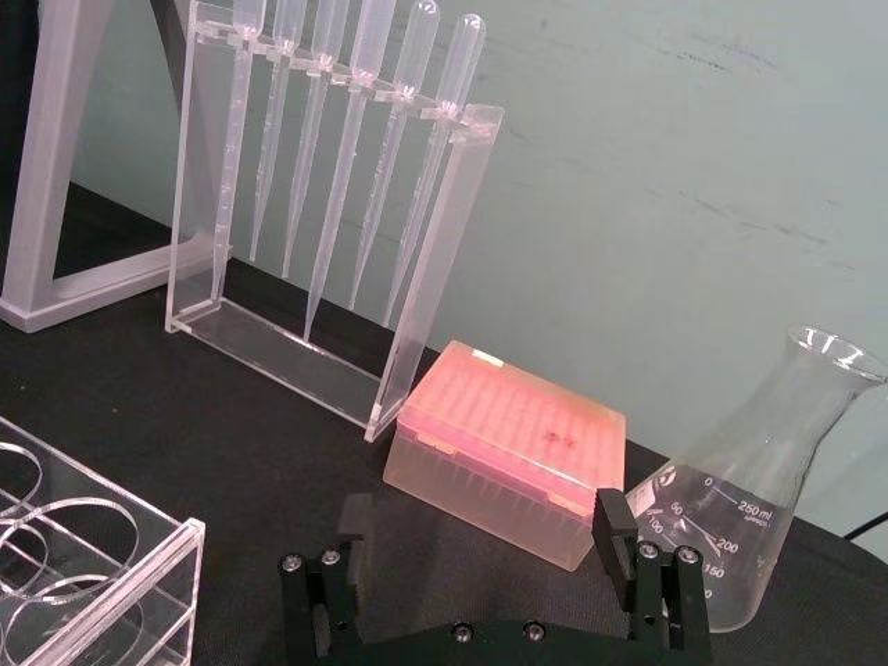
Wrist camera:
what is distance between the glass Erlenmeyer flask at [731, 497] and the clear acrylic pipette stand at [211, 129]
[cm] 32.7 cm.
